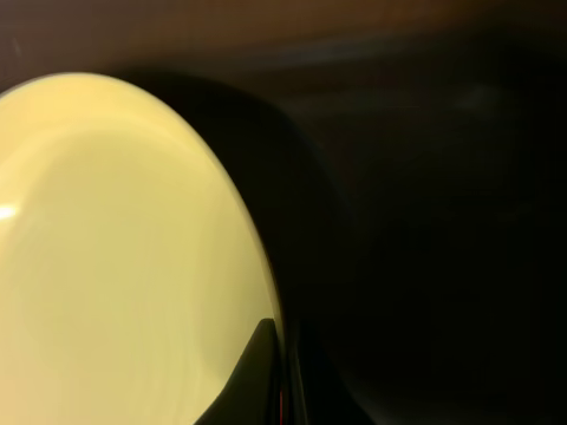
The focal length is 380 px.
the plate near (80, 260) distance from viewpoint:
148 millimeters
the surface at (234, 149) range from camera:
136 millimeters
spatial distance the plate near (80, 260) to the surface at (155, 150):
54 millimeters
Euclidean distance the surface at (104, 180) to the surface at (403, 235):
111 millimeters
